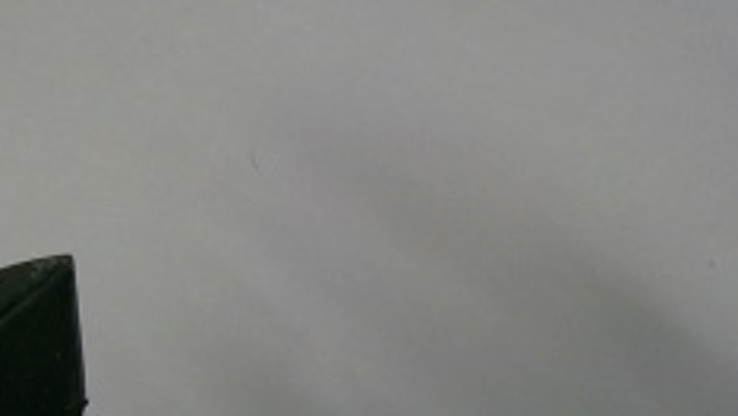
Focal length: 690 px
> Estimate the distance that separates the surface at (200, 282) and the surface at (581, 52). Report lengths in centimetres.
In the real scene, the surface at (200, 282) and the surface at (581, 52) are separated by 13.1 centimetres, point to point.
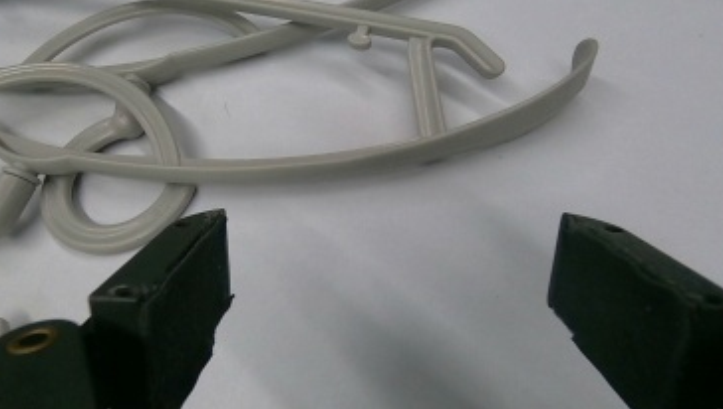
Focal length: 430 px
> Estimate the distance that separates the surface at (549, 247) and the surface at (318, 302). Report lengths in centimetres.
In the real scene, the surface at (549, 247) and the surface at (318, 302) are separated by 8.2 centimetres, point to point.
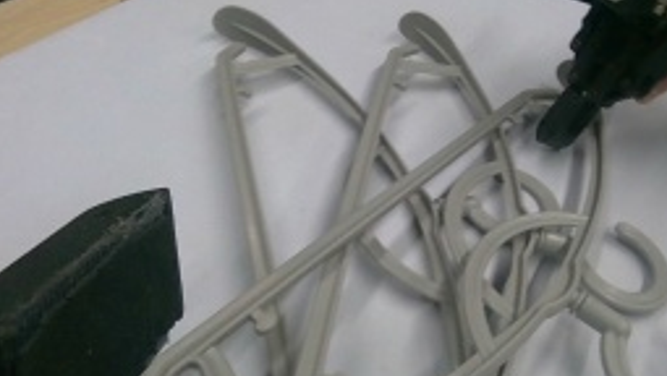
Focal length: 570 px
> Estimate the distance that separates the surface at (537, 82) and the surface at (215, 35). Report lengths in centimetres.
In the real scene, the surface at (537, 82) and the surface at (215, 35) are separated by 26.0 centimetres, point to point.
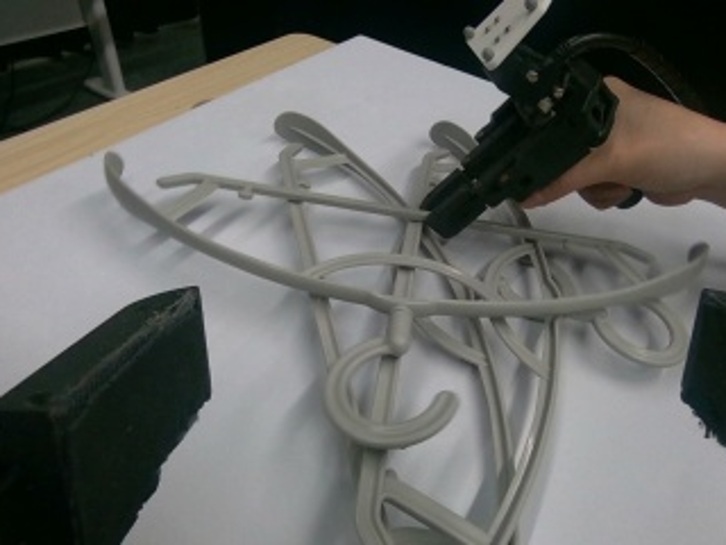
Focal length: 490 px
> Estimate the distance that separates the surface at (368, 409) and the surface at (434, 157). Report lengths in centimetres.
In the real scene, the surface at (368, 409) and the surface at (434, 157) are separated by 24.4 centimetres, point to point.
